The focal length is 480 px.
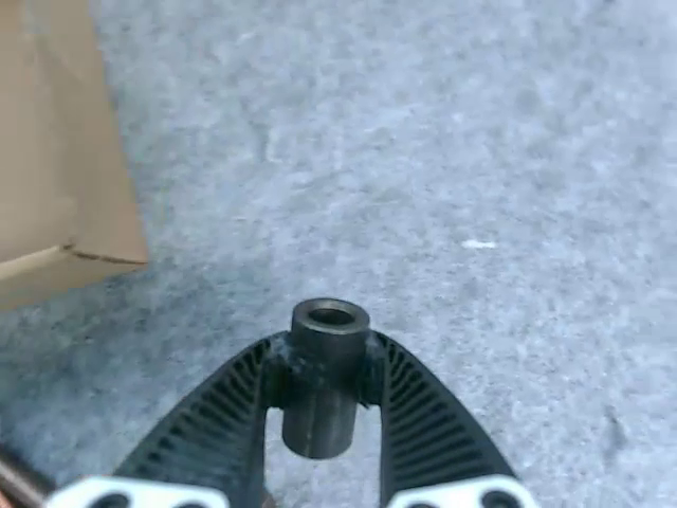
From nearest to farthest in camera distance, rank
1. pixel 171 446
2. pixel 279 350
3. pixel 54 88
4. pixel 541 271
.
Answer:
pixel 171 446 < pixel 279 350 < pixel 54 88 < pixel 541 271

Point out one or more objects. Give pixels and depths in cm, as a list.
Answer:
- held sleeve [329,386]: 11.3 cm

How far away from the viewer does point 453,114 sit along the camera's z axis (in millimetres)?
188

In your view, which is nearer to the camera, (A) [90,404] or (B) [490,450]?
(B) [490,450]

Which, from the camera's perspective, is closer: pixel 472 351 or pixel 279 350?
pixel 279 350

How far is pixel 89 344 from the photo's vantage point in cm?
19.8

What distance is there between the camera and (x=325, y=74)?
0.194m

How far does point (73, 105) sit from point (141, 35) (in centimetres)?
5.5

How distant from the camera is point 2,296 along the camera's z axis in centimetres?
17.4

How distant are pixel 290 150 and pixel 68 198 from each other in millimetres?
81

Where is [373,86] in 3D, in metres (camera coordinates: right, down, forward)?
(0.009, -0.068, 0.192)

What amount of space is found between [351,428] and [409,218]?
0.298 ft

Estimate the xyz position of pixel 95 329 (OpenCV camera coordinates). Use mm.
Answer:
(-106, 31, 198)

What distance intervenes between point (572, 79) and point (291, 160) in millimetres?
114

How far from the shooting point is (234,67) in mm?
199

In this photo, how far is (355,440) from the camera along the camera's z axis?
185 millimetres

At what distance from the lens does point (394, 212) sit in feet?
0.617

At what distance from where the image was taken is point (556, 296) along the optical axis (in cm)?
18.0
